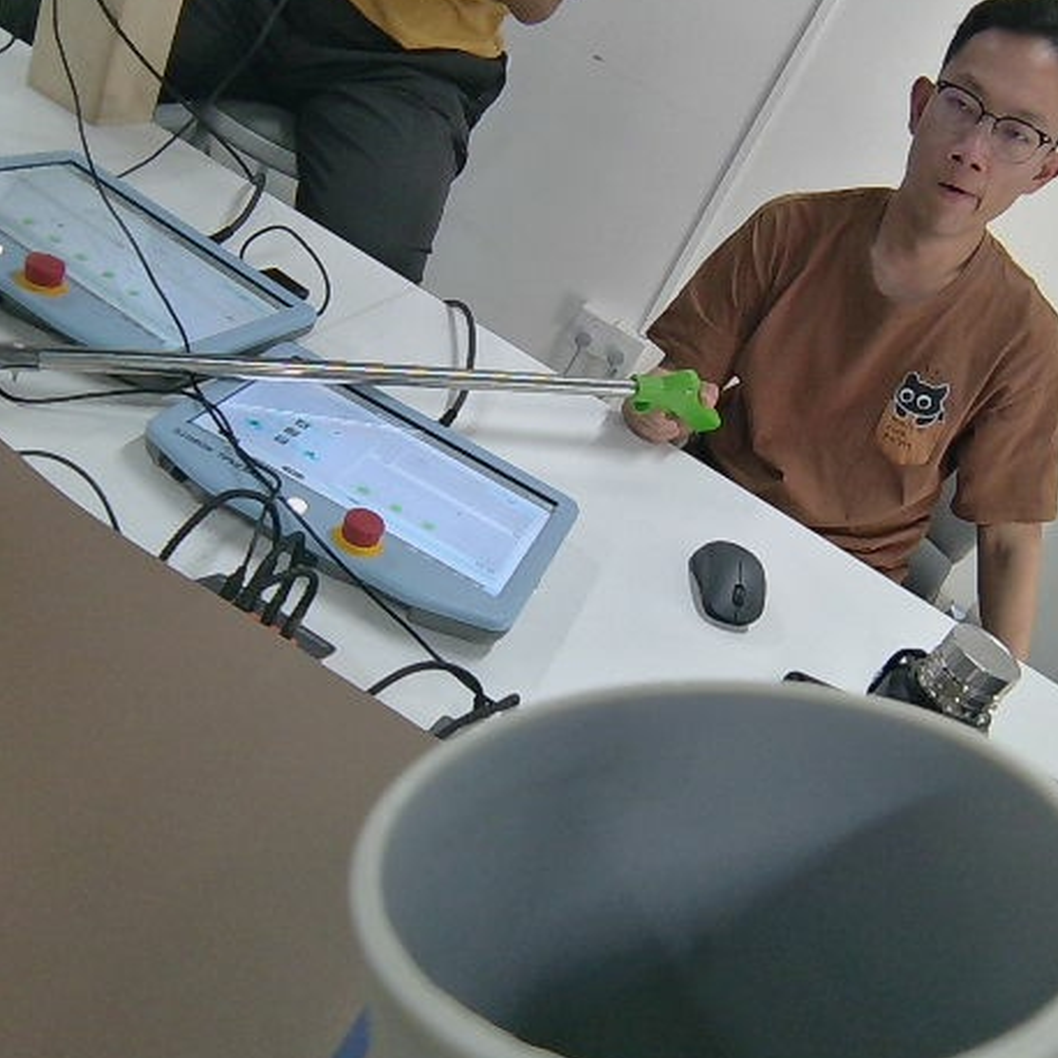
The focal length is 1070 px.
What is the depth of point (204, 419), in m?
0.792
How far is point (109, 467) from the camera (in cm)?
74.6
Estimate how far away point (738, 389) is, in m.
1.481
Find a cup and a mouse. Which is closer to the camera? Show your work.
Cup: pixel (647, 878), depth: about 15.6 cm
Mouse: pixel (728, 583), depth: about 97.4 cm
Compare the depths: 15.6 < 97.4
Closer: cup
